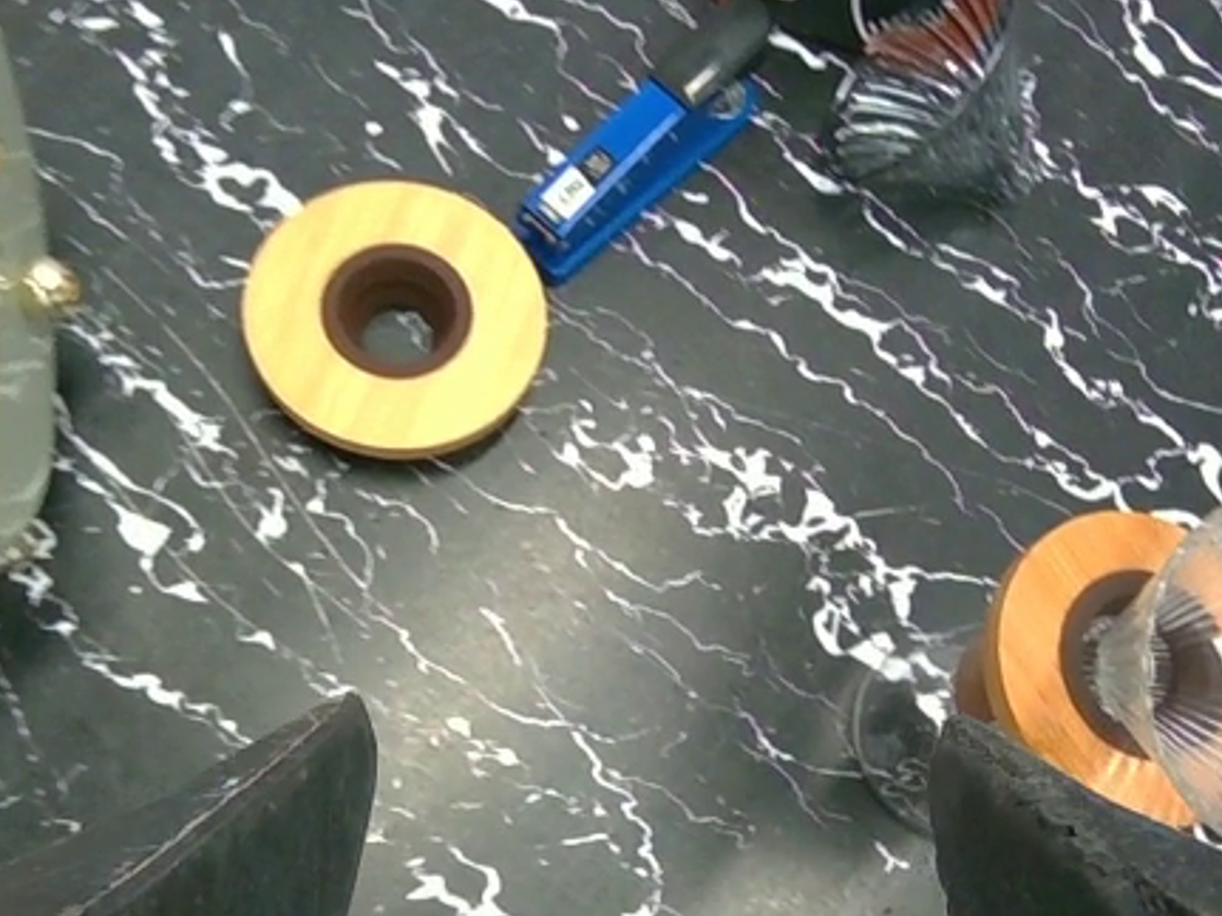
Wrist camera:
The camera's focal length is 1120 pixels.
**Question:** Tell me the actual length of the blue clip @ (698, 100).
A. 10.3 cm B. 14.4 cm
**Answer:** B

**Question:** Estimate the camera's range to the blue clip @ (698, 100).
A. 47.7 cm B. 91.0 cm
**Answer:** A

